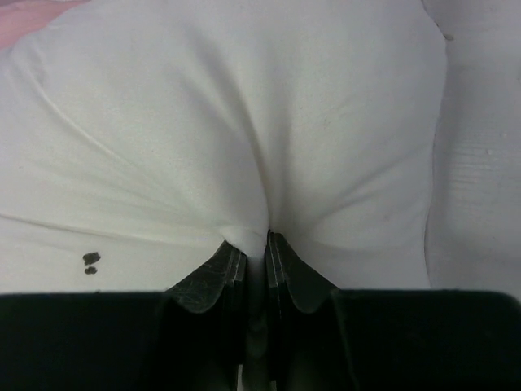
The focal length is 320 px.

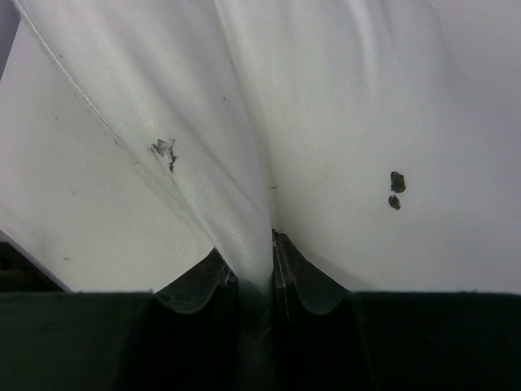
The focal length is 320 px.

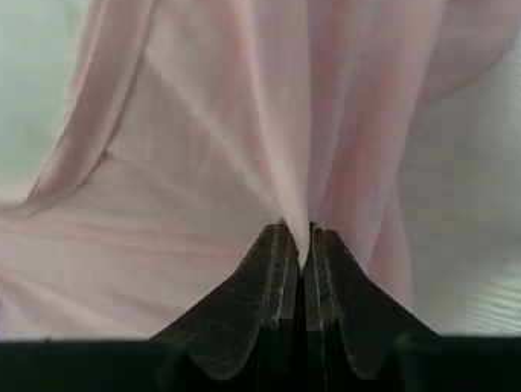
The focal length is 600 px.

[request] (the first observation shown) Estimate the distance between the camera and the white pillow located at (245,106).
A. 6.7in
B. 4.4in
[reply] A
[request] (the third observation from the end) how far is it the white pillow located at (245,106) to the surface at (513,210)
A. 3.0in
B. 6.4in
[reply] B
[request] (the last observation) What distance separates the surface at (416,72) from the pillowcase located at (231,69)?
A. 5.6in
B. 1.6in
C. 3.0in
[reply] C
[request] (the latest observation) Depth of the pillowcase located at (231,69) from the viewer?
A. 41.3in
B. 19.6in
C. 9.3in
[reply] C
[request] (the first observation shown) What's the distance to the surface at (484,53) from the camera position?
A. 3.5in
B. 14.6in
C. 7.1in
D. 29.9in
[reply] C
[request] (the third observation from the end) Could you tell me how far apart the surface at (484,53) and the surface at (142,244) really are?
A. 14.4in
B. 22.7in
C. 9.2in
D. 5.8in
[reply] C
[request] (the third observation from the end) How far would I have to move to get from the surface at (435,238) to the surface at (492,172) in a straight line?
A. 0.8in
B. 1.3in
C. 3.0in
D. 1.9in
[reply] D
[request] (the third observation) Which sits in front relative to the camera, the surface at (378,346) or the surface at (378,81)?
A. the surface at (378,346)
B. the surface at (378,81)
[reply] A
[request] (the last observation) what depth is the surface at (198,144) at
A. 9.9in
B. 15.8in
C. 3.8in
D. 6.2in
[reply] A
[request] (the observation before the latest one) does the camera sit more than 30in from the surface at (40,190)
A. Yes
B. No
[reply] B
